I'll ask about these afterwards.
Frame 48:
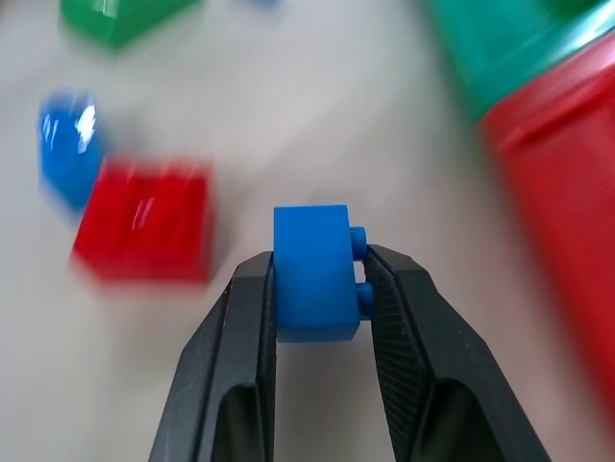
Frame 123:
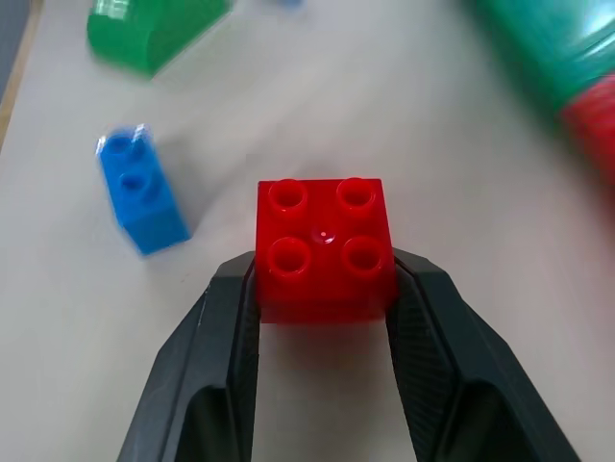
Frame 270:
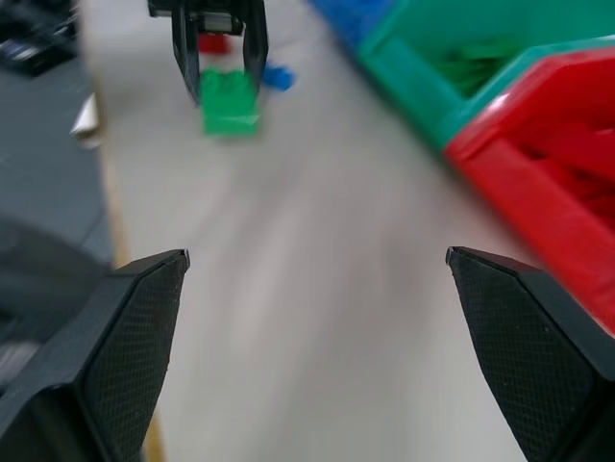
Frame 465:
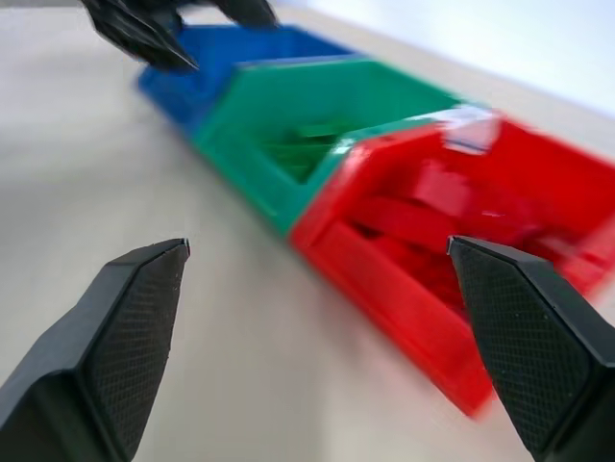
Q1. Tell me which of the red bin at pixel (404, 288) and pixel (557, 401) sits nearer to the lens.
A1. Pixel (557, 401)

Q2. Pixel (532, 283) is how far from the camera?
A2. 2.8 inches

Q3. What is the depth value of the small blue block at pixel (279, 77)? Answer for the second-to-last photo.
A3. 11.5 inches

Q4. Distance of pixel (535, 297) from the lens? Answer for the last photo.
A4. 2.7 inches

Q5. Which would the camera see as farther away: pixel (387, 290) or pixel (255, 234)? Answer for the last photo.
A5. Pixel (255, 234)

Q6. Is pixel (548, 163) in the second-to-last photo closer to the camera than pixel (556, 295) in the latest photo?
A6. No

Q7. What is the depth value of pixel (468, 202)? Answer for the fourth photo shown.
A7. 8.5 inches

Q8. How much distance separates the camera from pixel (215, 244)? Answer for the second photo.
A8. 4.5 inches

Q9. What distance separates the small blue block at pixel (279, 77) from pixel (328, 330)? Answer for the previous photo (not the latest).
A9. 8.1 inches

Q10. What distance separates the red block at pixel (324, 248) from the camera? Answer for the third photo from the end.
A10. 3.3 inches

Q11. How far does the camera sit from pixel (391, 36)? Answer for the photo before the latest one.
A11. 10.7 inches

